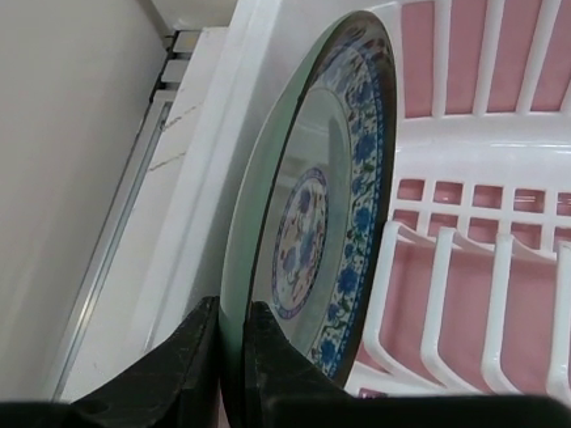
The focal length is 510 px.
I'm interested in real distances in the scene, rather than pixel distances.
> How far is point column 369, row 228 located from point column 204, row 215? Reply in plain English.
approx 0.098 metres
> What's the range from the camera to point column 163, row 114? Reply in plain English.
That's 0.411 metres.
> Estimate how far from the lens point column 500, row 153 is. Reply in plain English.
The depth is 0.279 metres.
> Can you tell how far point column 541, row 220 is from the camera? Reply in plain English.
Close to 0.263 metres.
